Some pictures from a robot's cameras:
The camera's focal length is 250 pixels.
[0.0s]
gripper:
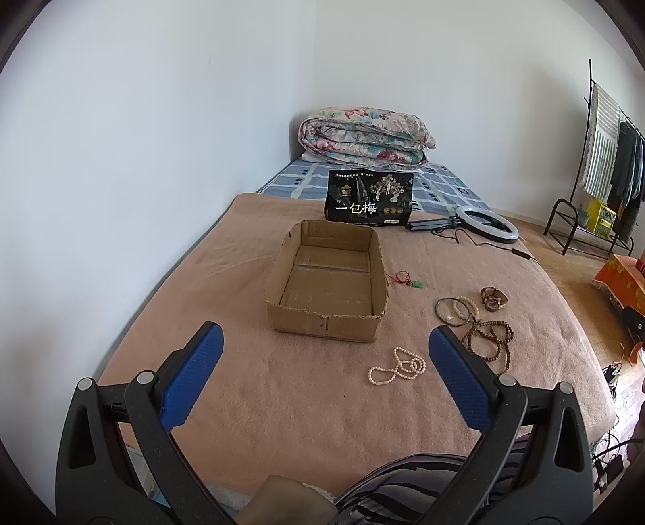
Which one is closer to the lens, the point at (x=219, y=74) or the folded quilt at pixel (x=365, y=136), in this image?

The point at (x=219, y=74) is the nearer one.

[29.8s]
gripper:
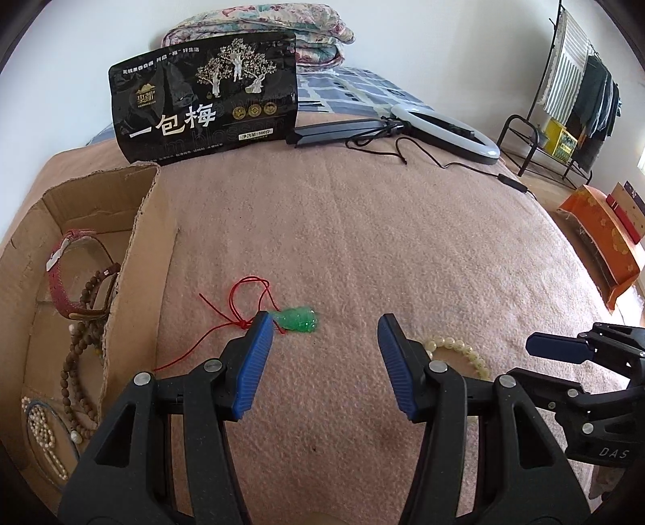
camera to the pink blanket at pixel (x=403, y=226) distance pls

Around 221 mm.

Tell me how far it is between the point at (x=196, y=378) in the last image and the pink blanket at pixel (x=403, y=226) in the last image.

204 mm or so.

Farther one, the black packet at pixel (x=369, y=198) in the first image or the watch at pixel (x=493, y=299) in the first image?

It would be the black packet.

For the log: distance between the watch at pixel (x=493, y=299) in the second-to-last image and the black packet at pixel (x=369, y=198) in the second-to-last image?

The distance is about 394 mm.

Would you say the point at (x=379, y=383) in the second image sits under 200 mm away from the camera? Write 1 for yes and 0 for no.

1

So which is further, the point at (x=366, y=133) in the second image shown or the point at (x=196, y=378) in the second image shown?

Farther: the point at (x=366, y=133) in the second image shown

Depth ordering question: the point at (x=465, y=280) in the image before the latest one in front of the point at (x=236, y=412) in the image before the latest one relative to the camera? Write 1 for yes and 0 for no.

0

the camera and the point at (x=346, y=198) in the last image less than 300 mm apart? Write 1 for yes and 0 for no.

1

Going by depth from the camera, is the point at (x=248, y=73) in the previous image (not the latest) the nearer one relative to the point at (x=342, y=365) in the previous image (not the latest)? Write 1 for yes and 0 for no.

0

